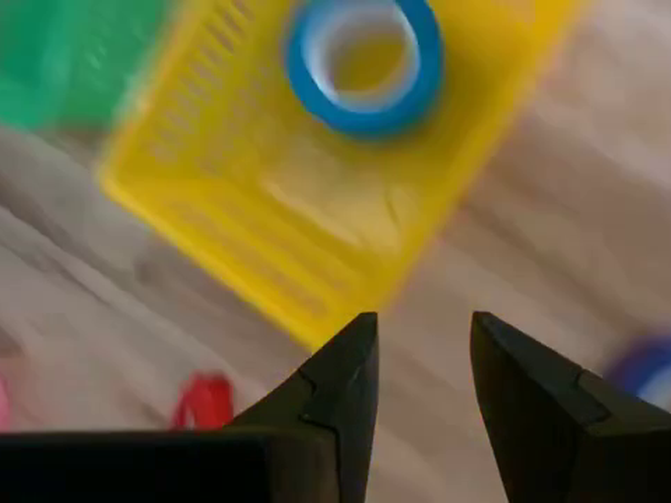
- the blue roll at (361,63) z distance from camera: 0.189 m
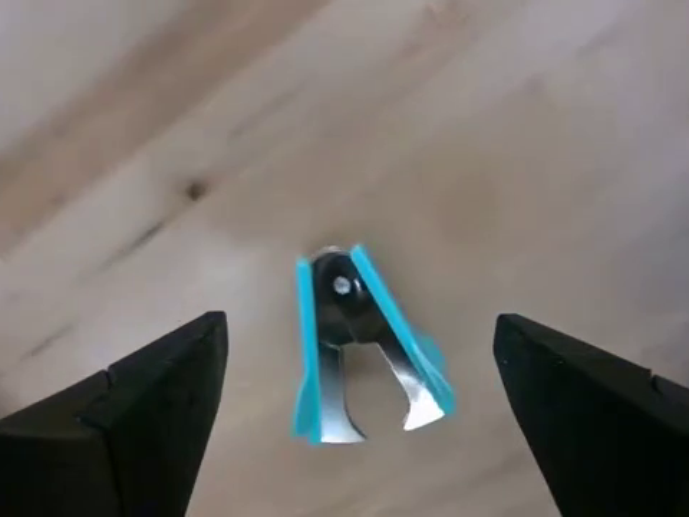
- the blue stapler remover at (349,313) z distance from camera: 0.133 m
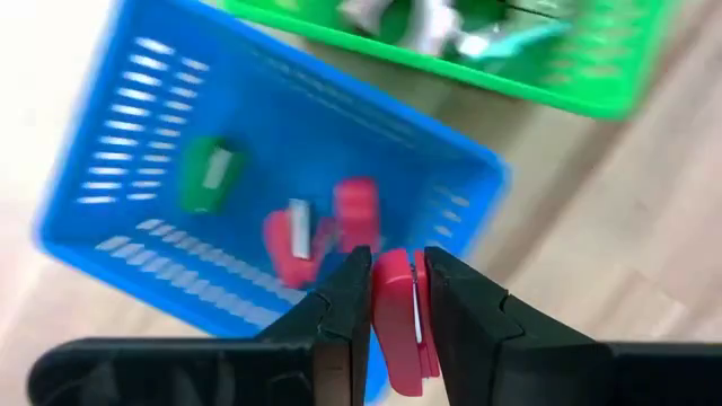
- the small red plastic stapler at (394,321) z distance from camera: 0.094 m
